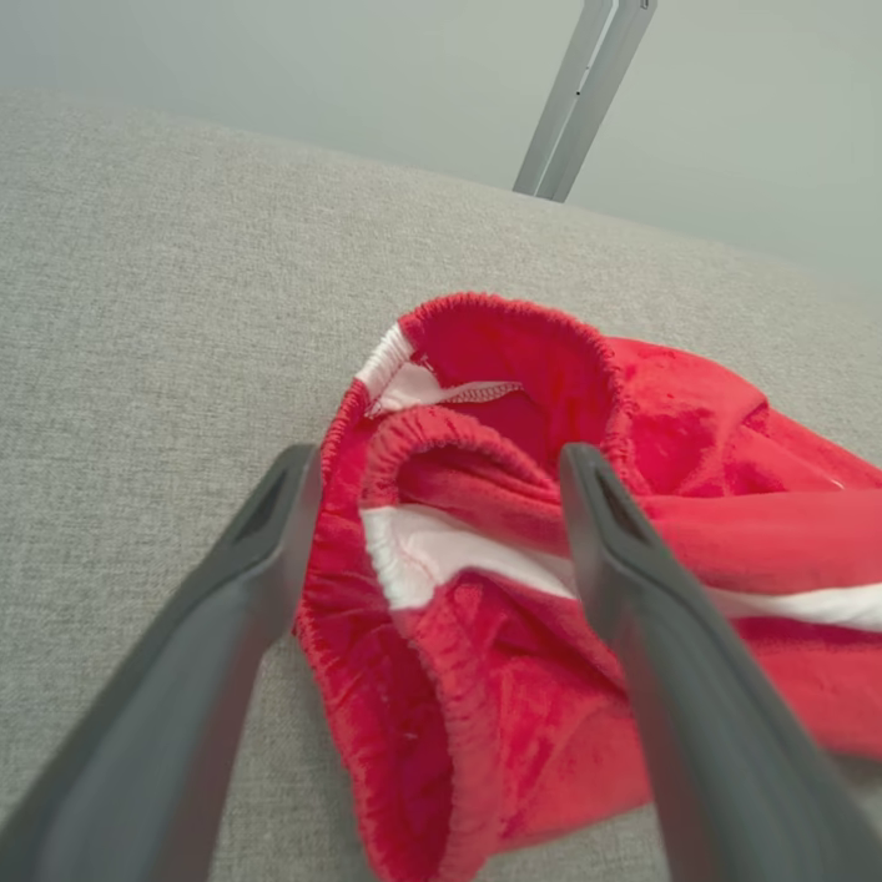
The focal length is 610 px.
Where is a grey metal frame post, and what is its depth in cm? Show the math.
Position in the image: (605, 48)
Edge pixels: (554, 80), (608, 105)
Apparent size = sqrt((608 - 554)^2 + (105 - 80)^2) = 60 px
Physical size ≈ 7.1 cm
Distance from the camera = focal length * physical size / apparent size = 610 * 7.1 / 60 = 72.2 cm
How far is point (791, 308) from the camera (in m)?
0.40
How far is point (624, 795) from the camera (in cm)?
14.2
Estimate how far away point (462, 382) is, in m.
0.20
